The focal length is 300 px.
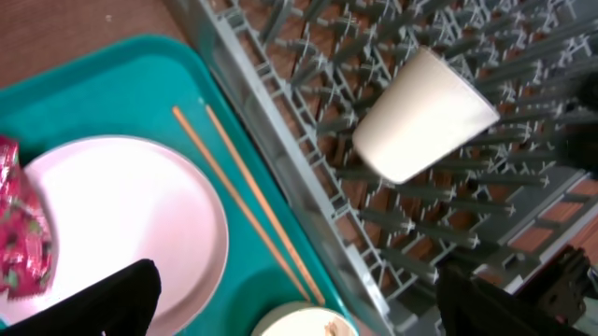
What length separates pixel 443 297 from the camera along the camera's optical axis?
9.3 cm

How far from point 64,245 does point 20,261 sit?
0.03m

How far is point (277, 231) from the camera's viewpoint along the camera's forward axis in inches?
12.30

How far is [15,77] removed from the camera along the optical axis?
0.836 ft

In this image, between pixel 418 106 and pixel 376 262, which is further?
pixel 376 262

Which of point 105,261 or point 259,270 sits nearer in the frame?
point 105,261

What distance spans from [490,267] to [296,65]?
0.943 ft

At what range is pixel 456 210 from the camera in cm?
36.6

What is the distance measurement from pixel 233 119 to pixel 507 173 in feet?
1.07

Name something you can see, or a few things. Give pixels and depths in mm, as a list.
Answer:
- white plate (122, 224): 272 mm
- red shiny wrapper (21, 229): 225 mm

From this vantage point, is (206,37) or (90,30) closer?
(206,37)

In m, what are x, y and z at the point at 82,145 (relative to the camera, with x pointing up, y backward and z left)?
(0.020, -0.250, 0.181)

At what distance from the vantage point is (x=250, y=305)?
12.16 inches

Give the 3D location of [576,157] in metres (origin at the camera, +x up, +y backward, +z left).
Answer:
(0.005, -0.130, -0.120)

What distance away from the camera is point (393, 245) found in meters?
0.35

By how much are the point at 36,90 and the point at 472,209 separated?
44.2 cm

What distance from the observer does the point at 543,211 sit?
342mm

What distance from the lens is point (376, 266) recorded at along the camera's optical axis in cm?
33.4
